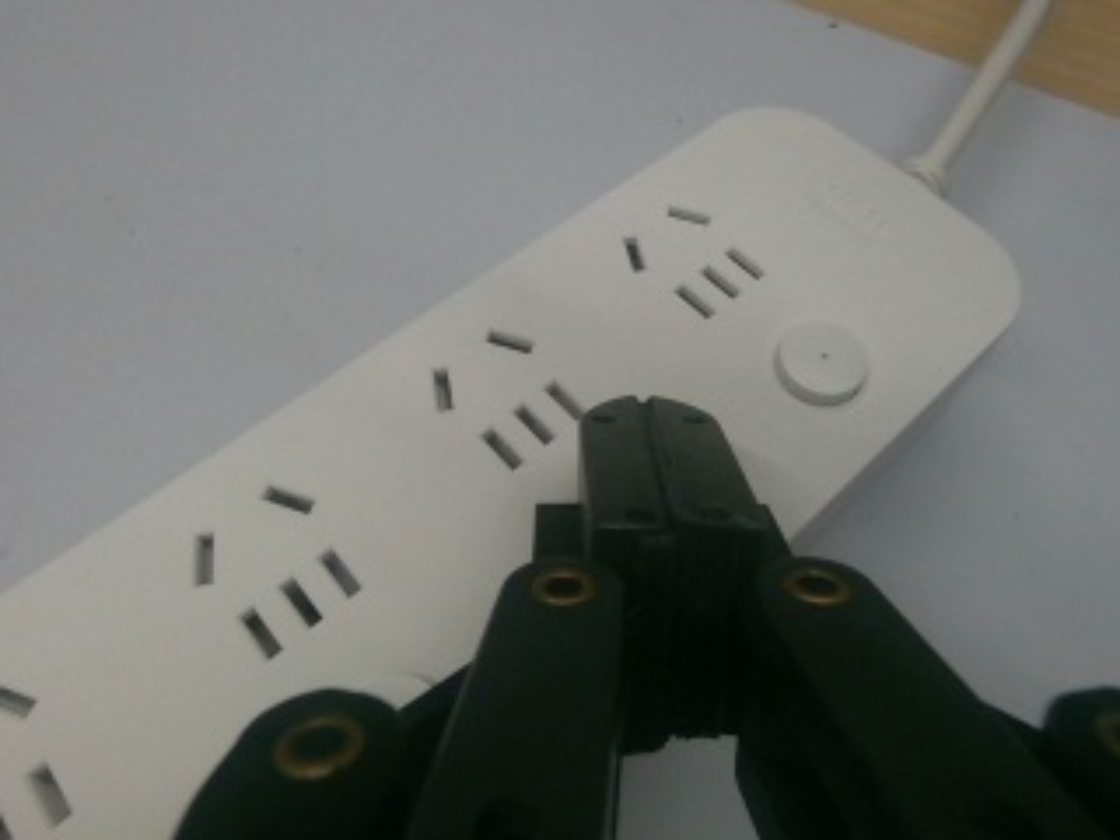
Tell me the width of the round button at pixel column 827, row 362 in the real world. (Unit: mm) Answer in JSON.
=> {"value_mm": 14}
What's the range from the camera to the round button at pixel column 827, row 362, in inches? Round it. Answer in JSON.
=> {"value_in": 5}
